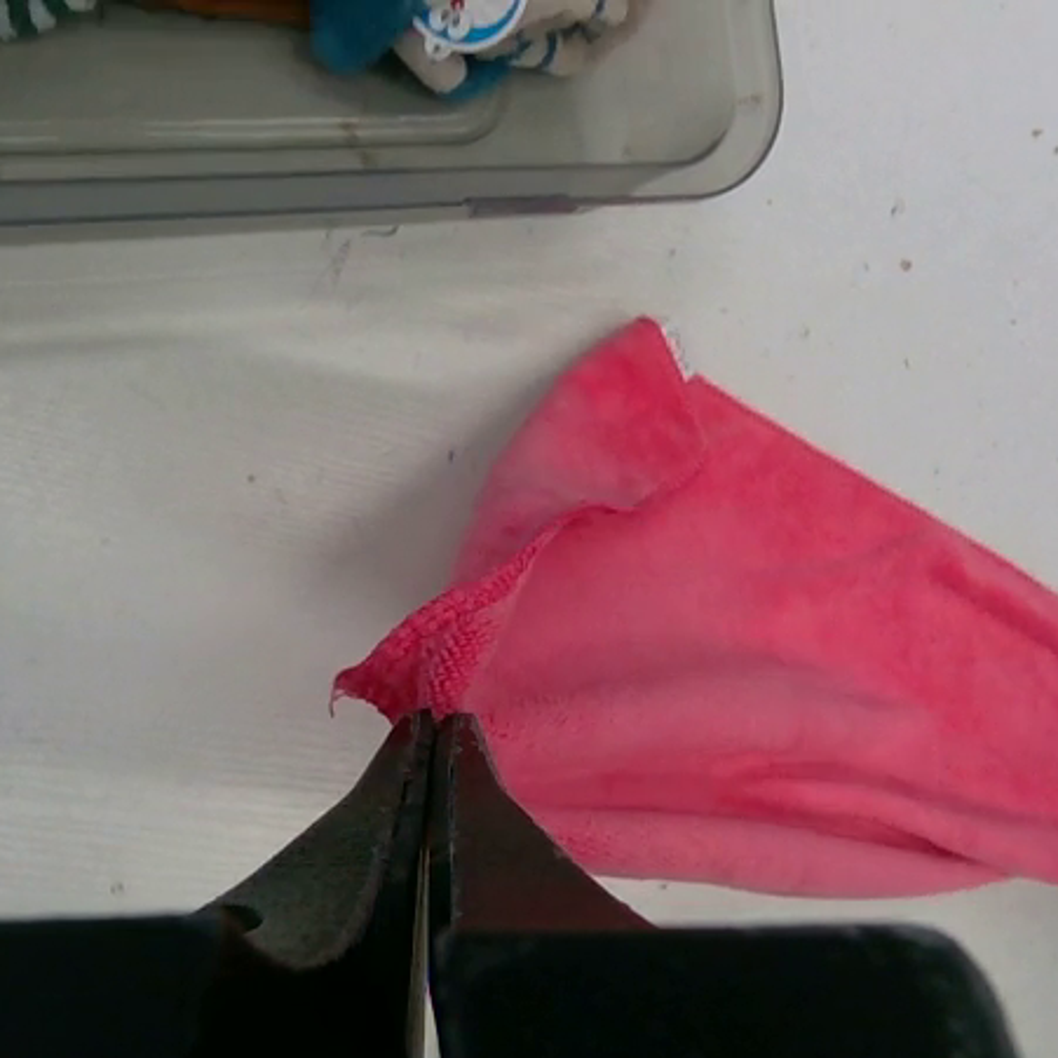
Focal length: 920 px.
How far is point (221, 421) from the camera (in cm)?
33.4
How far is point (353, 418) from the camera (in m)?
0.35
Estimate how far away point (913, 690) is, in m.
0.41
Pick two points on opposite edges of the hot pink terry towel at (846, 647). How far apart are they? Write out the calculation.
True size ≈ 19.2 cm
Edges: (737, 886), (912, 506)
Size in the image = √((912 − 737)² + (886 − 506)²) = 418 px
